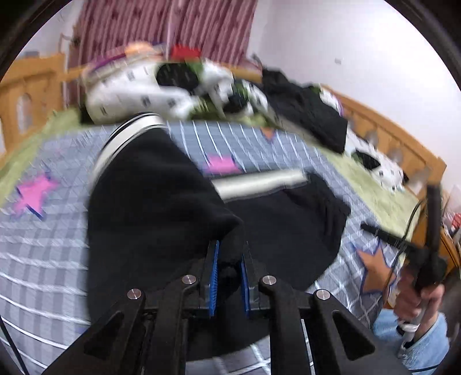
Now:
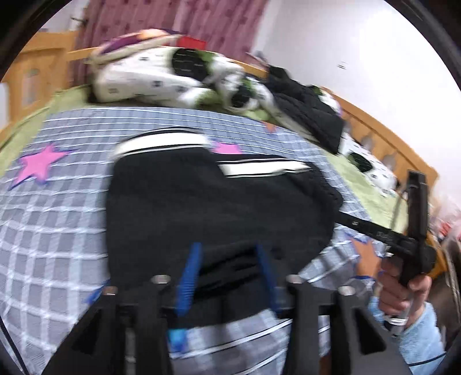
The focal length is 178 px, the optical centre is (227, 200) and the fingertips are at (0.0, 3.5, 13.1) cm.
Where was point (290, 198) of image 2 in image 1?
[290, 217]
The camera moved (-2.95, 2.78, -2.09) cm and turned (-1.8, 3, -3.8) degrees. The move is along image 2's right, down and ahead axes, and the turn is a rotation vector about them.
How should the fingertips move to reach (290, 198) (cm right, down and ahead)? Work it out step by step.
Same point in image 1: (290, 217)
Lens distortion: too large to triangulate
Estimated depth ≈ 33.8 cm
Right of the camera ≈ 12.6 cm
Down from the camera ≈ -0.5 cm
From the fingertips = (right, down, depth) − fingertips = (12.6, -0.5, 33.8) − (0.0, 3.5, 13.1) = (12.6, -4.0, 20.7) cm
Between the fingers? no
